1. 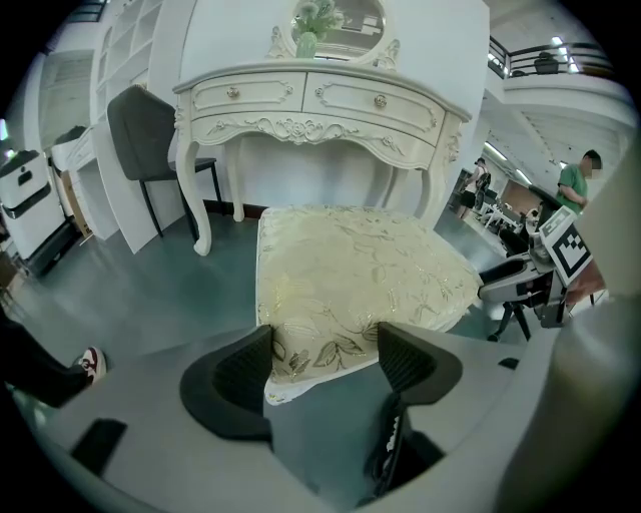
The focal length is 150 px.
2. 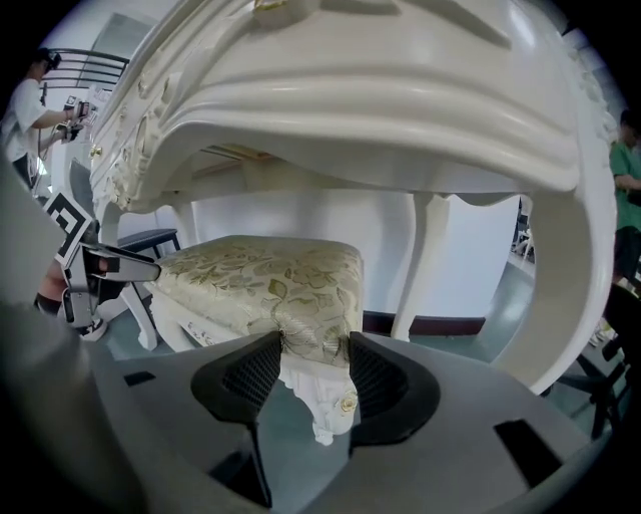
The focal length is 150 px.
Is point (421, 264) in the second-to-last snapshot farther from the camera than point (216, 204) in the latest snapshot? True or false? false
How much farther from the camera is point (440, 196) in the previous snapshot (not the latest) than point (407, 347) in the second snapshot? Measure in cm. 33
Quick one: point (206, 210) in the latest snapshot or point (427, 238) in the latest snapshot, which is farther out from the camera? point (206, 210) in the latest snapshot
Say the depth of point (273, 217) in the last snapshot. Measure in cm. 52
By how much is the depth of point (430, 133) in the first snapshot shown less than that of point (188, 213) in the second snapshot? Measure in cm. 21
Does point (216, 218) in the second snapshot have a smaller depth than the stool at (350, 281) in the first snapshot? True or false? false
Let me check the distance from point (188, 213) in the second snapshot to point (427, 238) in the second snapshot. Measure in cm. 87
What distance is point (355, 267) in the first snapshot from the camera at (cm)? 12
